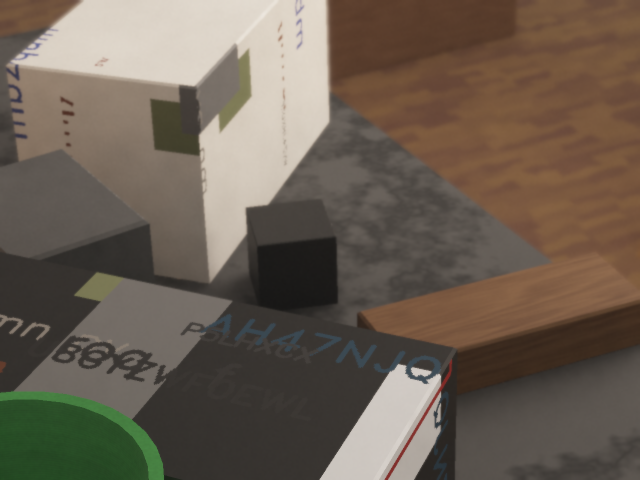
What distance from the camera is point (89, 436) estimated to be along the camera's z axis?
13.36 inches

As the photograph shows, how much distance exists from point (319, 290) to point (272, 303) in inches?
0.64

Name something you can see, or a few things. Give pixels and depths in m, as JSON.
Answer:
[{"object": "box", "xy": [179, 110], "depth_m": 0.517}]

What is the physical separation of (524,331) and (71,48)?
0.180 metres

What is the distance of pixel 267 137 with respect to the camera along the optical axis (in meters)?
0.583

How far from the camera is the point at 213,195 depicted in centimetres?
53.9

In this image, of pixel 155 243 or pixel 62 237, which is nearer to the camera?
pixel 62 237

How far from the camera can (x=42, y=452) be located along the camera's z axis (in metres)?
0.345

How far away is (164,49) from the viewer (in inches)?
21.14

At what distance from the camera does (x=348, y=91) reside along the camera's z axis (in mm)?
2720

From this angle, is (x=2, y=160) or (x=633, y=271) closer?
(x=2, y=160)

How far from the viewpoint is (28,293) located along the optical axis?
0.409 m

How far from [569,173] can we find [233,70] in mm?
1952

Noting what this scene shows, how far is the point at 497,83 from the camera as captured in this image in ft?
8.966

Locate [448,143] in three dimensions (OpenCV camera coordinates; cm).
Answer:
(20.4, -15.3, 254.5)

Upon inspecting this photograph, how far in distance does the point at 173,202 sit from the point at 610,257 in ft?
5.768

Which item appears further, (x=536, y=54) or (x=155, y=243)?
(x=536, y=54)

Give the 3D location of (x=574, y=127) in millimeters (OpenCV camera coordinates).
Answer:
(410, -181, 2582)
